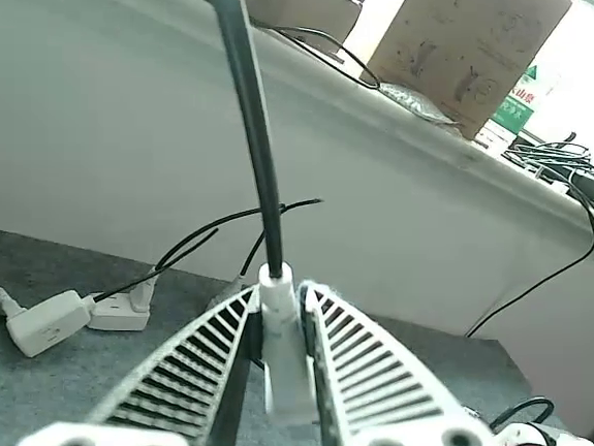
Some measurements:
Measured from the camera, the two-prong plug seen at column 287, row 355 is 130 millimetres away.
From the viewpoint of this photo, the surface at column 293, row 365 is 132 millimetres away.
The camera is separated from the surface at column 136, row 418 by 84 millimetres.
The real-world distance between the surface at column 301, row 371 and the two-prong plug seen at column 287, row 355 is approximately 6 millimetres.
